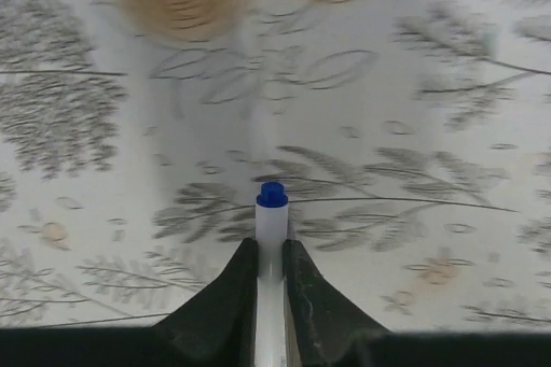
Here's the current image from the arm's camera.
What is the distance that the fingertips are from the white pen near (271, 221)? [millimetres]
Roughly 17 millimetres.
